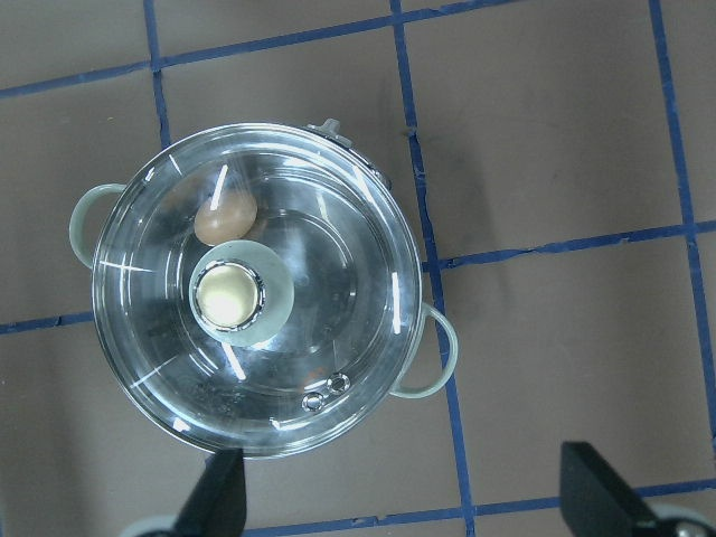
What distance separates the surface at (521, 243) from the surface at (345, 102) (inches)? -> 8.4 in
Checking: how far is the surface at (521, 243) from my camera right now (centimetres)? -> 48.3 cm
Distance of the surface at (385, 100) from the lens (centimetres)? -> 49.2 cm
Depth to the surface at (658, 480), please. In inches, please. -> 18.7 in
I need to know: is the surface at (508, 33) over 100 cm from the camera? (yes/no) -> No
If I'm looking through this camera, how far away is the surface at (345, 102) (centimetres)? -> 49.5 cm
